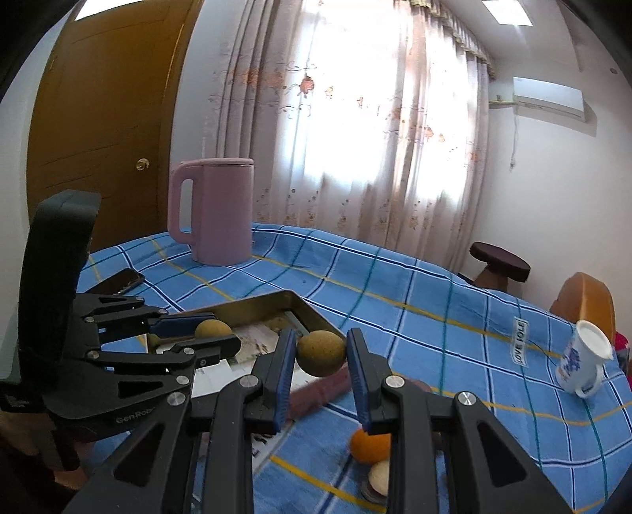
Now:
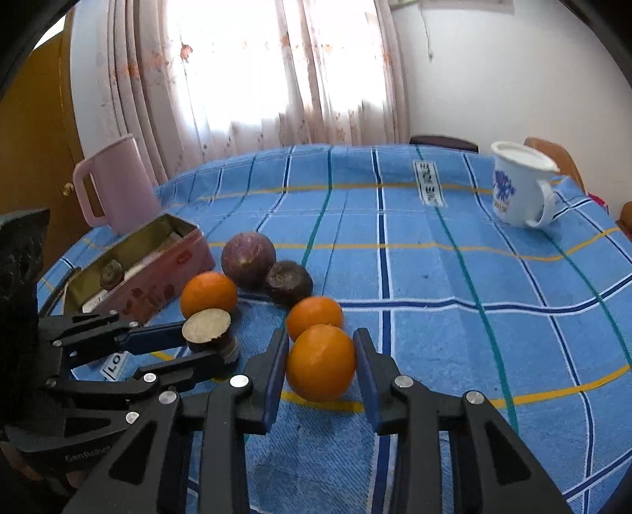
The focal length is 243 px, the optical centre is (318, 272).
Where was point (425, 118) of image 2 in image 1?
[489, 226]
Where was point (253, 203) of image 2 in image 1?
[373, 310]
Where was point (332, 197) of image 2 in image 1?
[448, 335]
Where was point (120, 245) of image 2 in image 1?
[229, 306]
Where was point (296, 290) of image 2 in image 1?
hidden
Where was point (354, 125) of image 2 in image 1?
[427, 216]
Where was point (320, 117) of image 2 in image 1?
[402, 200]
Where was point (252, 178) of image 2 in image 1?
[372, 277]
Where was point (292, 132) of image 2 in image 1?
[373, 207]
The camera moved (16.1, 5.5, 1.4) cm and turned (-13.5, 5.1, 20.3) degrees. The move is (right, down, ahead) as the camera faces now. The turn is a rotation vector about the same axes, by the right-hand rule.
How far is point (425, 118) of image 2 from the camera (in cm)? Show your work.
In image 1: (489, 226)
Lens distortion: too large to triangulate
Depth ≈ 186.8 cm
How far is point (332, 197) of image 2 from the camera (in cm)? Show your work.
In image 1: (448, 335)
Lens distortion: too large to triangulate
Depth ≈ 34.1 cm
